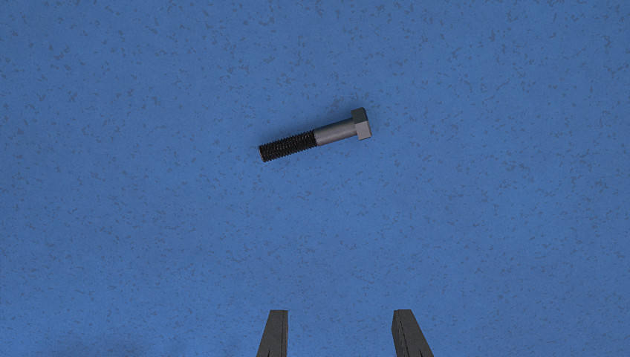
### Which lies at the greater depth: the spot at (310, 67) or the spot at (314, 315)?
The spot at (314, 315)

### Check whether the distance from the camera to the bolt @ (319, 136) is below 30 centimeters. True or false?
True

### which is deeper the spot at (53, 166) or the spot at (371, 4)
The spot at (53, 166)

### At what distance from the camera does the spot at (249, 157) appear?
24.0 centimeters

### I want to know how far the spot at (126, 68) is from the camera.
21.3 centimeters

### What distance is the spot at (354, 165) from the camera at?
24.4 centimeters

